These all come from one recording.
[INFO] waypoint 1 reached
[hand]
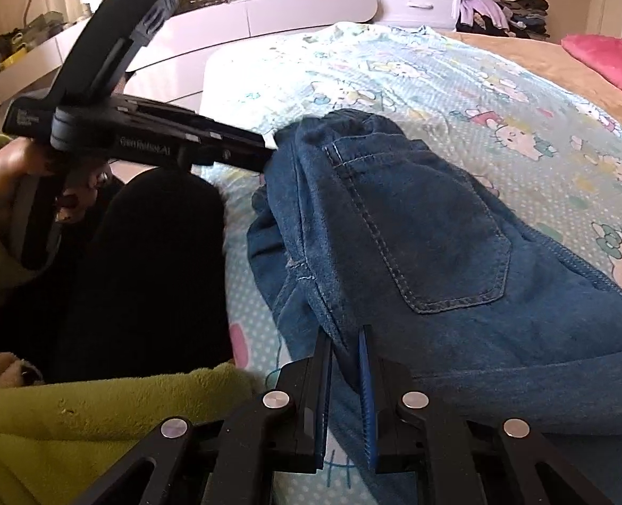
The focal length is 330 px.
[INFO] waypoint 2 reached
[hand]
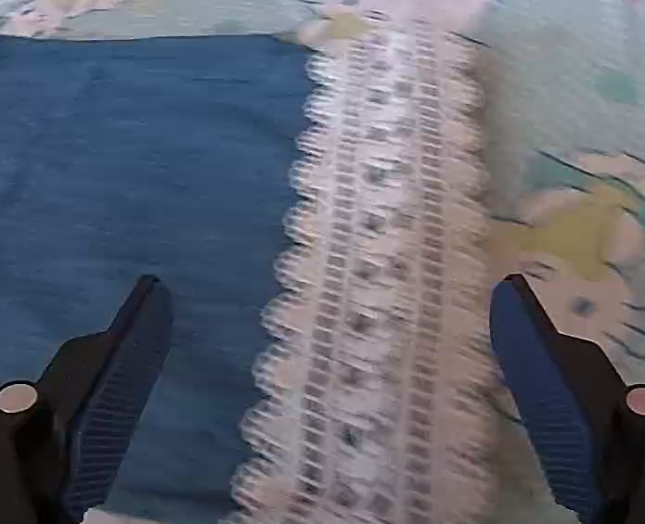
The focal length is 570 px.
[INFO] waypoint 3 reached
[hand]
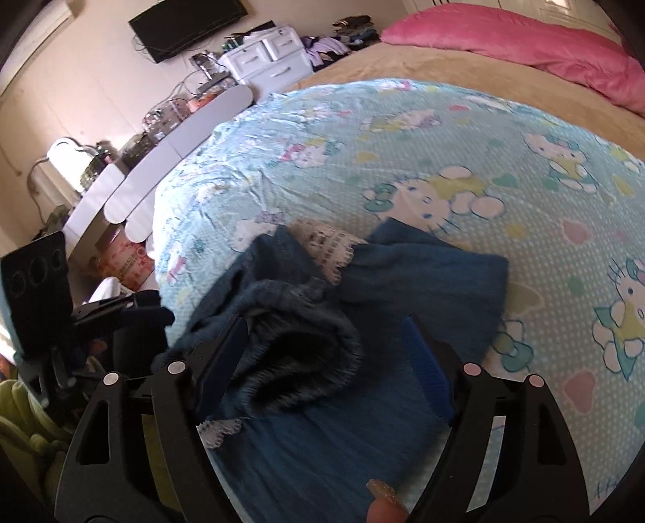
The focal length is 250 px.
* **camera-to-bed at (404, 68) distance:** 51.6 centimetres
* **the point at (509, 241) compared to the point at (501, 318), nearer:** The point at (501, 318)
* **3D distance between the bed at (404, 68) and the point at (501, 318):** 69.5 centimetres
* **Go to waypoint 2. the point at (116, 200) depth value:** 22.7 centimetres
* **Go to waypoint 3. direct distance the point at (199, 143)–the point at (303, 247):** 145.3 centimetres
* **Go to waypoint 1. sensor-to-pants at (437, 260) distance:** 16.0 centimetres
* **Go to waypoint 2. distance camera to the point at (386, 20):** 27.5 centimetres
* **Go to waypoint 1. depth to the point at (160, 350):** 18.6 centimetres
